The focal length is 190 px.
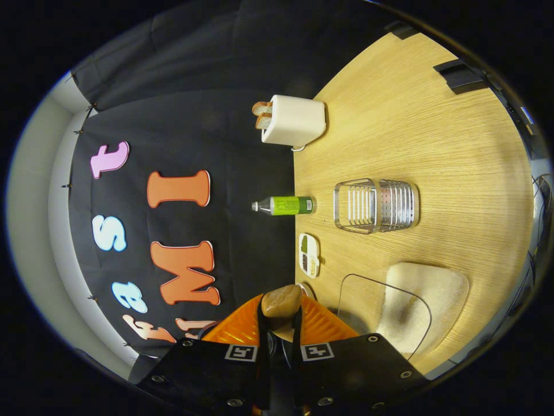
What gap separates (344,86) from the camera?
344 mm

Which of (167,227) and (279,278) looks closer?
(167,227)

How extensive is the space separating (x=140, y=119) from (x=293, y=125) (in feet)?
2.605

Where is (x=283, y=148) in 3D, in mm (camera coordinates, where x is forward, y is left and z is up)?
(820, -28, 314)

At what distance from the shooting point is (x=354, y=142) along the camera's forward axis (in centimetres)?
36.7

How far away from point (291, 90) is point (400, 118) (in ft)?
2.315

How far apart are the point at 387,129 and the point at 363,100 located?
0.106 m

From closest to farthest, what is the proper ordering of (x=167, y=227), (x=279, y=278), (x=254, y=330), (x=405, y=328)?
(x=254, y=330)
(x=405, y=328)
(x=167, y=227)
(x=279, y=278)

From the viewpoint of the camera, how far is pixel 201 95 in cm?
69.3

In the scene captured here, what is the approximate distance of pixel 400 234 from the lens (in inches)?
10.29

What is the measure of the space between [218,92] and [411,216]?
3.123 ft

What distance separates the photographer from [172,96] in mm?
656

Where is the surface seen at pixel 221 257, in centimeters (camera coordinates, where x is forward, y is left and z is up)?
(76.9, 24.7, -24.7)

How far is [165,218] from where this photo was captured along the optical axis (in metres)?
0.705

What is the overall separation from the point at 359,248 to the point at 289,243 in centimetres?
49.3

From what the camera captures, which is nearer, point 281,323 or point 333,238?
point 281,323

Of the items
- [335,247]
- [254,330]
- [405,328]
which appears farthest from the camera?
[335,247]

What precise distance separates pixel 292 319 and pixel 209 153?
2.599 ft

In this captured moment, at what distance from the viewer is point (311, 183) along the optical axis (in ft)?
2.066

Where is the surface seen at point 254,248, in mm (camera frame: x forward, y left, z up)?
(806, 102, -203)

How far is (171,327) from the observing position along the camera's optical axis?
0.697m

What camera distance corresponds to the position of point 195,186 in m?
0.737

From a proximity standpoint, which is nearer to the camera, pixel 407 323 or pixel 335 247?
pixel 407 323
